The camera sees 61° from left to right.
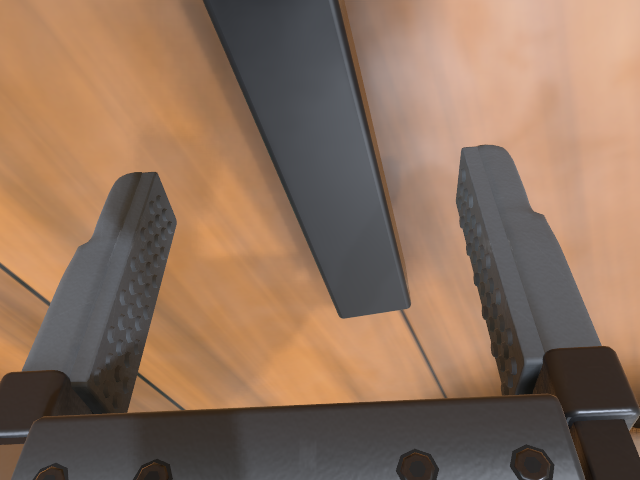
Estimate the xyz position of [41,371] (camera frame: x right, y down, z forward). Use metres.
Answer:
(-0.044, 0.021, 0.087)

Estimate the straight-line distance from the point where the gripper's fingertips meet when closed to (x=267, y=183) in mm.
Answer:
61

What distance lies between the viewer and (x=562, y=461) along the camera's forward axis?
6.2 centimetres

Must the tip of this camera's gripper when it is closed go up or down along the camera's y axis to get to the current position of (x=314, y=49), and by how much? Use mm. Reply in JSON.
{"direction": "up", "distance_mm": 30}

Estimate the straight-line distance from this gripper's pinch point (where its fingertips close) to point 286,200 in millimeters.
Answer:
65

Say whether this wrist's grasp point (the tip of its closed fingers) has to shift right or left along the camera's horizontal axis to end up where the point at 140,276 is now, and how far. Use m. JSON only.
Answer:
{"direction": "left", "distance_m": 0.034}

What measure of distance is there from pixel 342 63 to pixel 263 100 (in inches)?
0.84

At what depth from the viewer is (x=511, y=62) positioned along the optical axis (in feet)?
0.51

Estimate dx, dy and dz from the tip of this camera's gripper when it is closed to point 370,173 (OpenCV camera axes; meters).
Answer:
(0.016, -0.006, 0.022)

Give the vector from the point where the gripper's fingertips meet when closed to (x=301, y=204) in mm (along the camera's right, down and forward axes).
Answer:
(-3, 2, 31)

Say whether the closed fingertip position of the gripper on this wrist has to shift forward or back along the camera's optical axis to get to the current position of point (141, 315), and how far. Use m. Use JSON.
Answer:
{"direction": "back", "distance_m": 0.018}

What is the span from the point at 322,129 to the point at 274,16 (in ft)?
0.10

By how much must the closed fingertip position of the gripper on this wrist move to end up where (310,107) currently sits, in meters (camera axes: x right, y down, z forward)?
(0.000, -0.020, 0.005)

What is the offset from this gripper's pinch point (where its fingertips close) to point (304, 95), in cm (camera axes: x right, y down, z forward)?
(-0.1, -2.2, 0.3)

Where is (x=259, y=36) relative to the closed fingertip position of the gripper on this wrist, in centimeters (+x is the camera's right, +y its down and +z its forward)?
(-1.1, -3.2, -0.9)

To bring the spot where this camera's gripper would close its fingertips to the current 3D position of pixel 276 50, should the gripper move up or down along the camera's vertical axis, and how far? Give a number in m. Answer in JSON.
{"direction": "up", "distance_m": 0.030}

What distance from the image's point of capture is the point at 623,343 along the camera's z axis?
260 millimetres

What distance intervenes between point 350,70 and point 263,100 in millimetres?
22

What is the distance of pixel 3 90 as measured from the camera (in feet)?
0.53

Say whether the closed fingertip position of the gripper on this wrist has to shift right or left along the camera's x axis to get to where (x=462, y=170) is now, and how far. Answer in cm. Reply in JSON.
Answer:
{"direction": "right", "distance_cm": 3.3}
